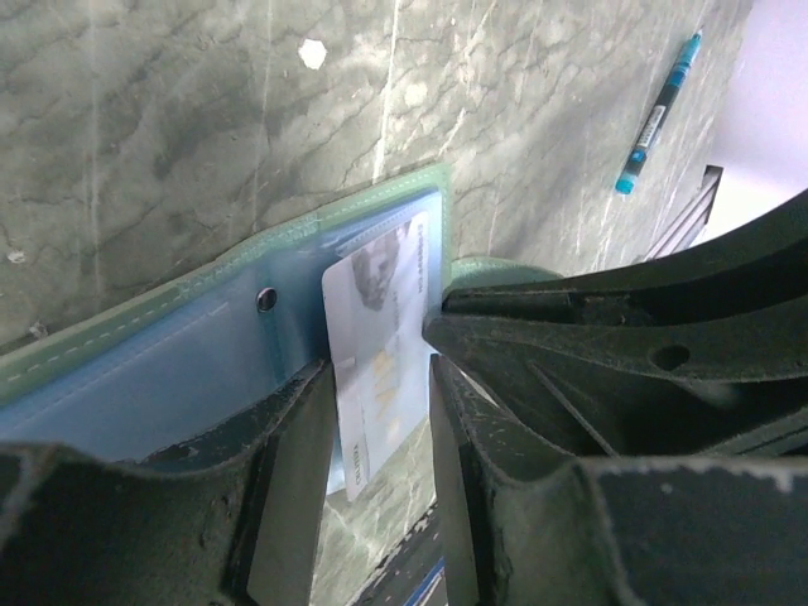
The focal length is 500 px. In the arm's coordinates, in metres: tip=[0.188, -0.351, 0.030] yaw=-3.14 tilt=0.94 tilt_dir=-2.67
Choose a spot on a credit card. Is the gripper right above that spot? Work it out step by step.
Credit card: pixel (374, 291)
Where the gripper would land: (369, 350)
Offset right in the picture ≈ 0.003 m
Offset up in the picture ≈ 0.020 m
Picture right, in the arm's axes = (cos(yaw), sin(yaw)) = (cos(-3.14), sin(-3.14)) = (-1.000, -0.002)
Picture up, in the arm's axes = (-sin(yaw), cos(yaw)) = (0.002, -1.000)
Move = offset right × picture right + offset up × picture up = 0.003 × (-1.000, -0.002) + 0.020 × (0.002, -1.000) = (-0.003, -0.020) m
Goal = tip + move = (0.188, -0.351) + (-0.003, -0.020) = (0.185, -0.371) m
Length of the move = √((-0.003)² + (-0.020)²) = 0.02022 m
Lined up (within 0.02 m)? 0.02022 ≥ 0.02, so no
